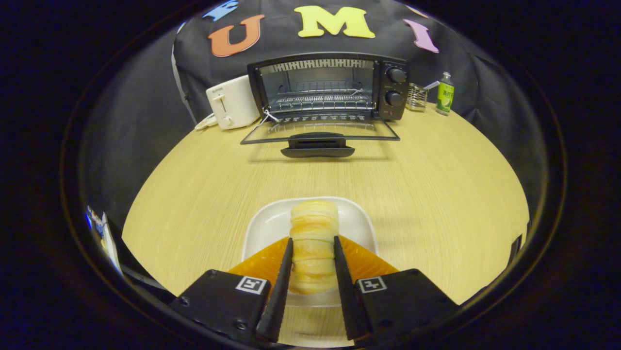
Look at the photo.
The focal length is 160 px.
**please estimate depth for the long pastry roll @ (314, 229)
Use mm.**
131

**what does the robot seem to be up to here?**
gripping a bread-like roll on a plate

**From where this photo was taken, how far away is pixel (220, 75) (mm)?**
493

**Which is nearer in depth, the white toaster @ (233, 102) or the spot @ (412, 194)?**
spot @ (412, 194)

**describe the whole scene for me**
a gripper with dark fingers is around a pale, bread-like roll on a white plate, on a light wood table. behind it there's a black toaster oven with its door open, a white toaster on the left and a green bottle on the right. colourful letters hang on a dark backdrop at the top.

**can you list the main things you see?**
toaster oven, white toaster, plate, bread-like roll, green bottle, wire rack, colourful letters

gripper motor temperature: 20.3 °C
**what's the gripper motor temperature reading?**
20.3 °C

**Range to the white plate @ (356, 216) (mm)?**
168

